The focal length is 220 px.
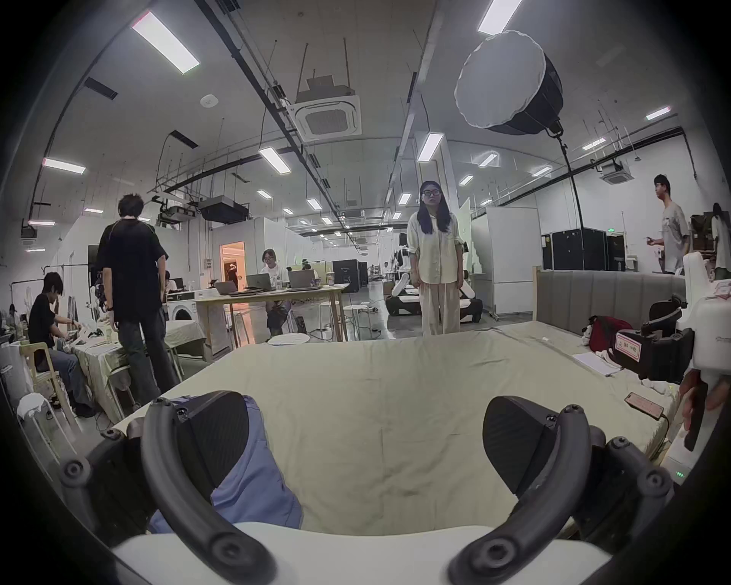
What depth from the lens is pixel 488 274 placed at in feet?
10.478

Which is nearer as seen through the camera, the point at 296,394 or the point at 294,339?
the point at 296,394

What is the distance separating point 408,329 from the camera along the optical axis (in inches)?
121.44

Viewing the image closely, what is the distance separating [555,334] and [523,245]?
2.620 metres

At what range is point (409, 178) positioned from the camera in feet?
21.804

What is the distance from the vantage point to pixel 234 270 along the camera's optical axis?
6581 mm

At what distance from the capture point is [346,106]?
229.9 centimetres

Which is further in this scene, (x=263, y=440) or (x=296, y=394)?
(x=296, y=394)

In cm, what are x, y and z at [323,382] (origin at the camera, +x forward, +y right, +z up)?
(76.3, -16.3, -33.9)

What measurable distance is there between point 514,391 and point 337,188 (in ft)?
27.745

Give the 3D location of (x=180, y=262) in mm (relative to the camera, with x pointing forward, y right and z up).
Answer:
(5400, -6144, 1010)

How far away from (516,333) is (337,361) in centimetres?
99.5

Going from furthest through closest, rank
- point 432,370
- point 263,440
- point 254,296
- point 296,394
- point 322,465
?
point 254,296 → point 432,370 → point 296,394 → point 263,440 → point 322,465

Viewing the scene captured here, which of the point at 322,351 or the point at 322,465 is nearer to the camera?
the point at 322,465

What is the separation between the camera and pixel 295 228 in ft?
27.018

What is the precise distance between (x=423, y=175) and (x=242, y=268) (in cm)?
656.1

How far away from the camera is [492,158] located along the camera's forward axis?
569.2 centimetres

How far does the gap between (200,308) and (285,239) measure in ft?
20.026

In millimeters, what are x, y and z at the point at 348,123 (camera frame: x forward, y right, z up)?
(2699, -269, 2648)

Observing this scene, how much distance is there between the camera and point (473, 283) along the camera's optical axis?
3763mm

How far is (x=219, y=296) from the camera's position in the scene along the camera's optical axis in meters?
2.249

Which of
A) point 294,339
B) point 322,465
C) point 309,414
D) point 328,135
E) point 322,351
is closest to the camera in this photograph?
point 322,465

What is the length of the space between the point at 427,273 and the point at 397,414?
1291 millimetres
